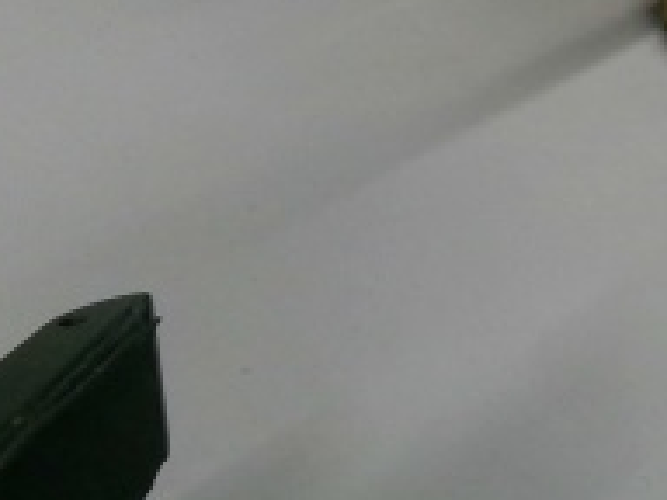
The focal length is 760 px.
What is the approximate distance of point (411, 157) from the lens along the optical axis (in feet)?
0.56

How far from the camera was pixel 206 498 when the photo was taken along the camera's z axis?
12.4 centimetres

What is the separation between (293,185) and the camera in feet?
0.54

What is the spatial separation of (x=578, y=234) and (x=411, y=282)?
3.9 cm

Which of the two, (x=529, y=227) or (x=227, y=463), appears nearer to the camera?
(x=227, y=463)

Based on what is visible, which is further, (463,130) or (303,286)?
(463,130)

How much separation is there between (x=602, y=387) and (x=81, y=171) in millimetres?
115

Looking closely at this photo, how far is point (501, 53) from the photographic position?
0.628 ft

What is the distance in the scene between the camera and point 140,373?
0.292 feet

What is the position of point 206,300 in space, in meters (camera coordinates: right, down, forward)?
(-0.024, 0.010, 0.147)

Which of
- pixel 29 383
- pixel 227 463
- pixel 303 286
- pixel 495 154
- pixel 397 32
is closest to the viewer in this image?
pixel 29 383

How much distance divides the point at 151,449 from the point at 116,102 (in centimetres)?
10.9

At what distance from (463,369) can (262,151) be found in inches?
2.67

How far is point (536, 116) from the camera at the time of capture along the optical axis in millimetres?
178

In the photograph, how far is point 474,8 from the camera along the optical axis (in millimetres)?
202

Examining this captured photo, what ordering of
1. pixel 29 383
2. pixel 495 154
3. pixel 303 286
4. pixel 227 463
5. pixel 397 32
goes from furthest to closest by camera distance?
pixel 397 32 > pixel 495 154 > pixel 303 286 > pixel 227 463 > pixel 29 383

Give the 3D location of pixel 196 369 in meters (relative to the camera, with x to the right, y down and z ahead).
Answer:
(-0.024, 0.022, 0.138)

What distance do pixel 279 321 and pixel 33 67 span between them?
0.09 meters

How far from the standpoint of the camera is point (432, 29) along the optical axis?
19.7cm

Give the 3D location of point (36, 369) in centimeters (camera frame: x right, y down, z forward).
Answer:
(-2.9, 1.2, 7.7)

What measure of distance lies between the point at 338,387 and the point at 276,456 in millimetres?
17

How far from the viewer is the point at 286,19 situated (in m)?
0.20

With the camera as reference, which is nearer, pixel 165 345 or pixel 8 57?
pixel 165 345
